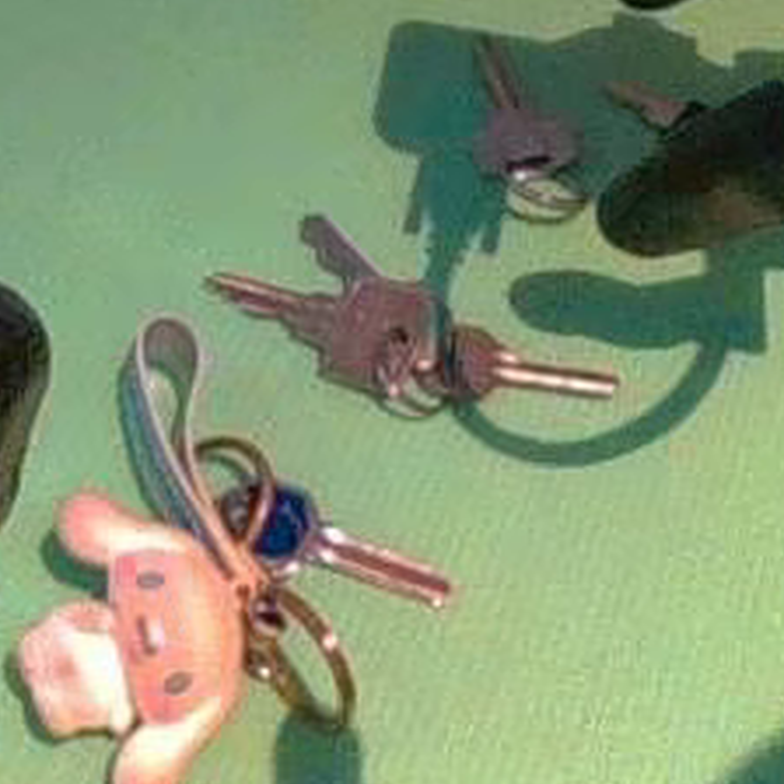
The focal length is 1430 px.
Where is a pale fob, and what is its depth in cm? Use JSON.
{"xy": [141, 666], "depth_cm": 23.4}
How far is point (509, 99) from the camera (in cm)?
35.1
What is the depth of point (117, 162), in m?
0.326
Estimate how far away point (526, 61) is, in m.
0.364
